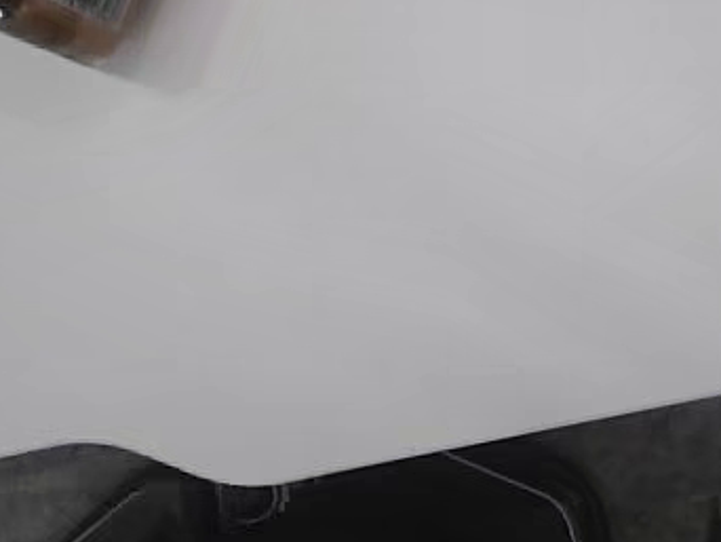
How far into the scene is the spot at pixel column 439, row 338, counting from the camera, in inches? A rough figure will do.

roughly 12 in

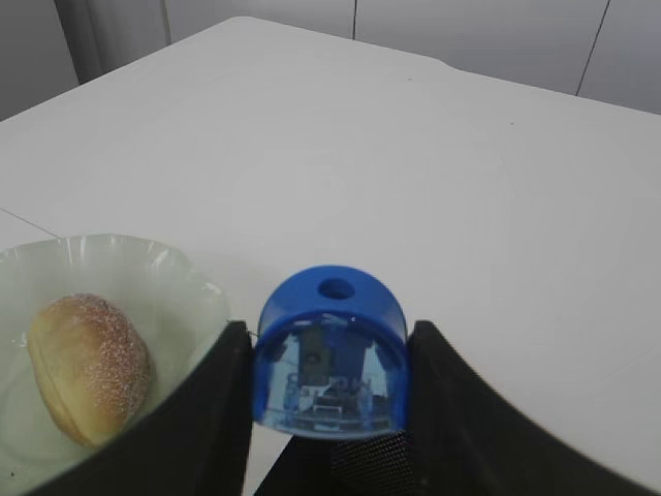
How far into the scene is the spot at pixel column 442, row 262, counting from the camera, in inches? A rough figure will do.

roughly 19 in

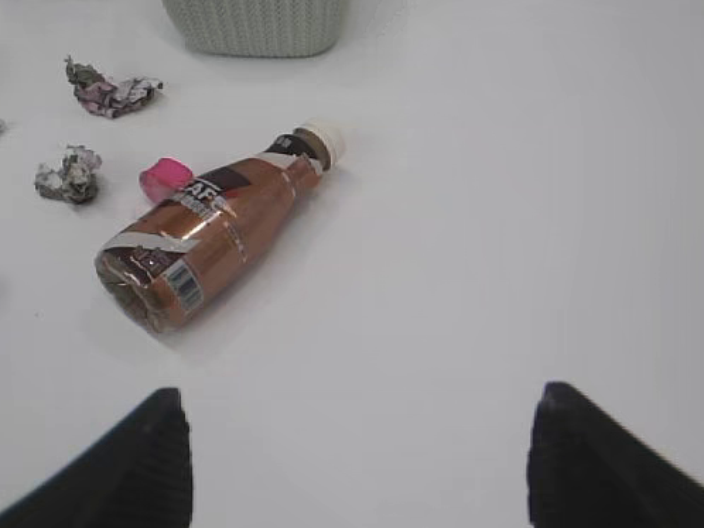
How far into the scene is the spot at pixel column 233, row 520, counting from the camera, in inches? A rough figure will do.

roughly 13 in

